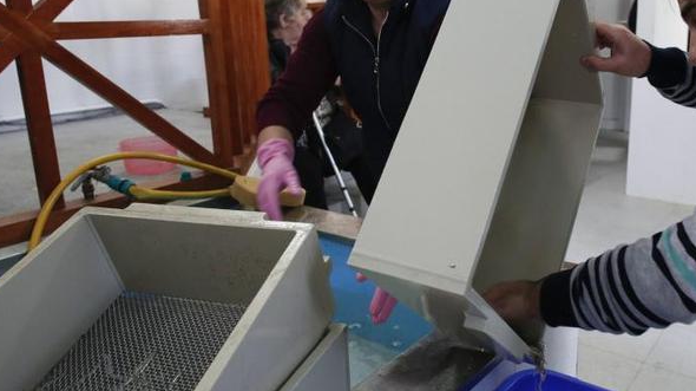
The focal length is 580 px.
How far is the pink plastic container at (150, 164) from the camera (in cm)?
267.4
